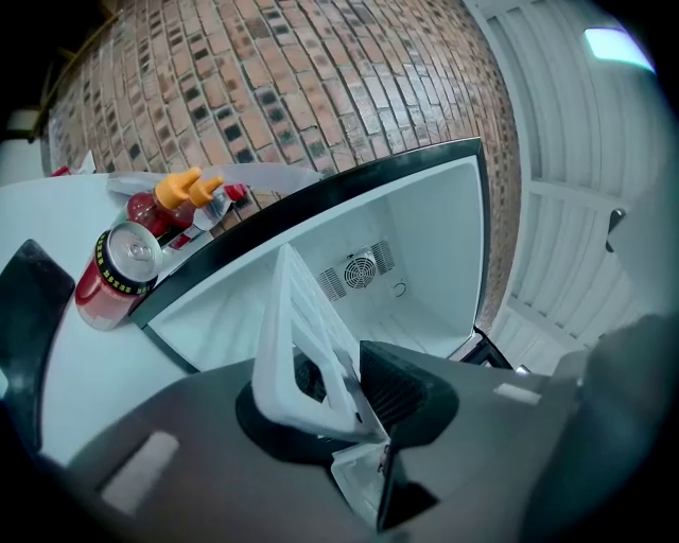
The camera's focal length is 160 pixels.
Where in the image do you see the round fan vent, and how far from the camera (in inches)?
361,270, 14.9 in
